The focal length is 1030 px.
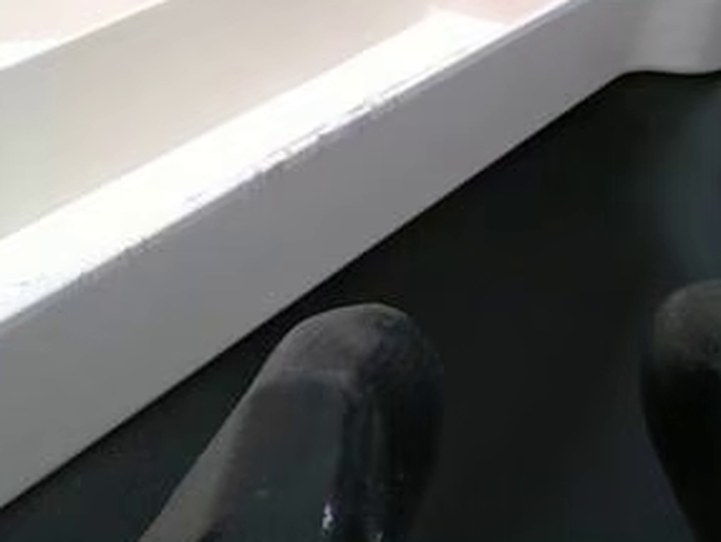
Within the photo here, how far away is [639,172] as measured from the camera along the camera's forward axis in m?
0.224

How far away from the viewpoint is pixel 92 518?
144 mm

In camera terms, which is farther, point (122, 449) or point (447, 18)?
point (447, 18)

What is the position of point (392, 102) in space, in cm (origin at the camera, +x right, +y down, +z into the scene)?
(0.5, -2.7, 16.6)

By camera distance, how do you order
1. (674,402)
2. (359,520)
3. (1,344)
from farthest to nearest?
(1,344) > (674,402) > (359,520)

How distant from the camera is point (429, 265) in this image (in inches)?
7.50

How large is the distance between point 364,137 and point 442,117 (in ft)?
0.076

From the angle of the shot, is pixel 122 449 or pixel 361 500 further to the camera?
pixel 122 449

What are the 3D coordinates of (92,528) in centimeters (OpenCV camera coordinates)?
(-3.6, 3.5, 14.3)

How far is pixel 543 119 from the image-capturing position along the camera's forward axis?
0.224 metres

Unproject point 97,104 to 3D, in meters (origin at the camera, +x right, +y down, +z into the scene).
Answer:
(-0.046, -0.029, 0.186)

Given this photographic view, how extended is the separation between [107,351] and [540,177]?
0.352 feet

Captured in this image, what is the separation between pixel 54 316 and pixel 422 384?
61 mm

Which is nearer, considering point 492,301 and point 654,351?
point 654,351

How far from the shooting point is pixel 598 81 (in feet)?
0.784

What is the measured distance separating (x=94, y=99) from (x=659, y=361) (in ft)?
0.407

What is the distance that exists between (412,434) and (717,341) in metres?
0.026

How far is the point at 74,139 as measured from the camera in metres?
0.185

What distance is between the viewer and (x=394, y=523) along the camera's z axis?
7.6cm

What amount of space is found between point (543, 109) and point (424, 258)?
0.166ft

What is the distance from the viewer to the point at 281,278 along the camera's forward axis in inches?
6.68

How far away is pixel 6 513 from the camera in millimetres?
145

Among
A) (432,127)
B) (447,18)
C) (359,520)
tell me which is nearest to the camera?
(359,520)
